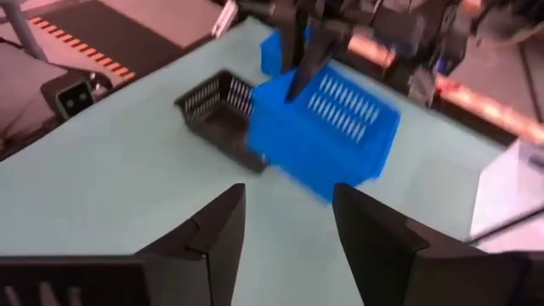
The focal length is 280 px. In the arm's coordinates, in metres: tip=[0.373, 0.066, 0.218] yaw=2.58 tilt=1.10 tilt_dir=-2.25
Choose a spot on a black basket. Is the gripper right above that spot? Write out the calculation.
Black basket: at (216, 106)
Where the gripper would land: below the image
Offset right in the image: about -0.054 m
Offset up in the image: about 0.294 m
Image right, in the arm's axes = (cos(yaw), sin(yaw)) = (cos(2.58), sin(2.58)) = (-0.846, 0.533)
Image up, in the arm's axes = (-sin(yaw), cos(yaw)) = (-0.533, -0.846)
Move = offset right * image right + offset up * image up = -0.054 * (-0.846, 0.533) + 0.294 * (-0.533, -0.846) = (-0.111, -0.278) m
Goal = tip + move = (0.373, 0.066) + (-0.111, -0.278) = (0.262, -0.212) m
Distance to move = sqrt((-0.111)^2 + (-0.278)^2) = 0.299 m
Lined up (within 0.02 m)? 0.299 >= 0.02, so no
